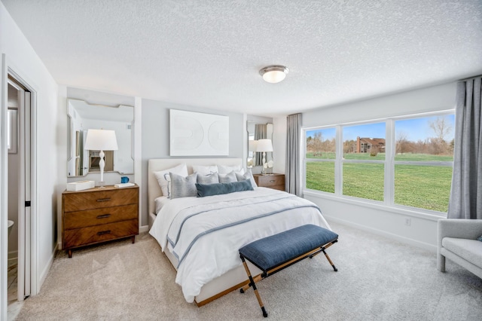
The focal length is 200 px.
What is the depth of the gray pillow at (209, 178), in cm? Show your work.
Edges: (196, 179), (218, 177)
Physical span ≈ 37.5 cm
Span in the image = √((218 − 196)² + (179 − 177)²) = 22 px
Depth = focal length × physical span ÷ span in the image = 200 × 37.5 ÷ 22 = 340.9 cm
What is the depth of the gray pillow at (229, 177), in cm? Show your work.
Edges: (218, 179), (236, 176)
Physical span ≈ 32.3 cm
Span in the image = √((236 − 218)² + (179 − 176)²) = 18 px
Depth = focal length × physical span ÷ span in the image = 200 × 32.3 ÷ 18 = 358.9 cm
